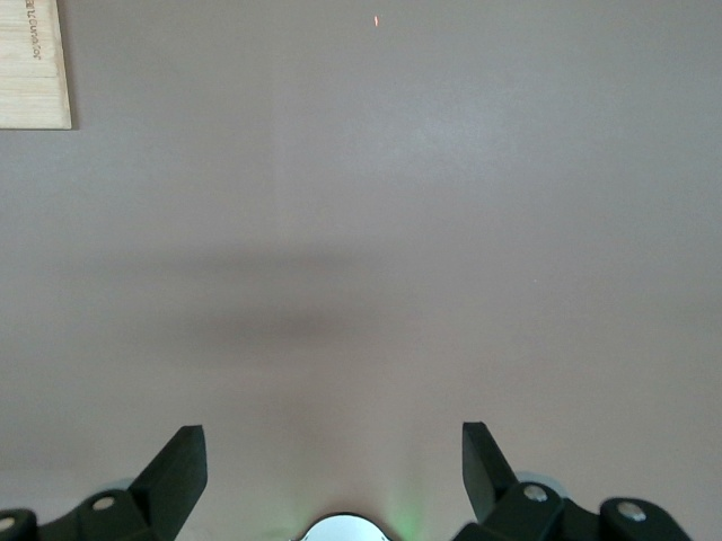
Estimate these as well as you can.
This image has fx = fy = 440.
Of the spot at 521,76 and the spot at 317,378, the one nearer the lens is the spot at 521,76.
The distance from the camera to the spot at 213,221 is 24.3 inches.
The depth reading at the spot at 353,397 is 26.4 inches.
